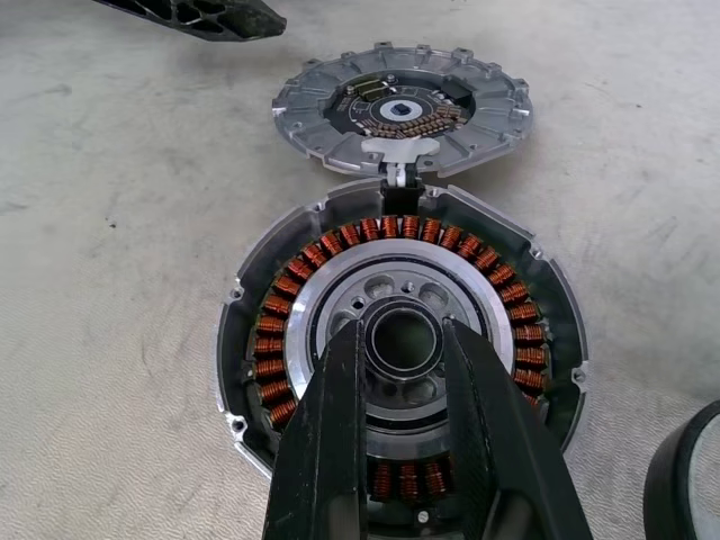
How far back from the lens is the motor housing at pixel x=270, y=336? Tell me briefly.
113 millimeters or so.
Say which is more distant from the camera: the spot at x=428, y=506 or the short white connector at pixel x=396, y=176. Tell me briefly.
It's the short white connector at pixel x=396, y=176.
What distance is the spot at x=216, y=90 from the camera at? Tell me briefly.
The spot at x=216, y=90 sits about 195 millimeters away.
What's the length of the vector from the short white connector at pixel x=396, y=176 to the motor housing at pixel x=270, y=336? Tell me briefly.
They're about 57 millimeters apart.
